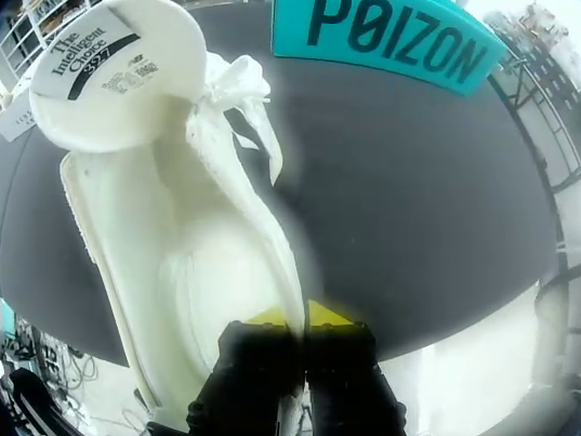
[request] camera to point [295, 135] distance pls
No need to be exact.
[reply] 24 cm.
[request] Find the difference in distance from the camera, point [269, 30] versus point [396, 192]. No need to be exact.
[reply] 8 cm.
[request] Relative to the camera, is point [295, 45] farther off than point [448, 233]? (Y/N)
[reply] Y.
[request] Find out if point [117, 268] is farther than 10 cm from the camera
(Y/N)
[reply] Y.
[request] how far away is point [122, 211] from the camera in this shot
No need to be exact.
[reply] 17 cm.
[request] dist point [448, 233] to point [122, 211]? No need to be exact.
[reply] 34 cm.
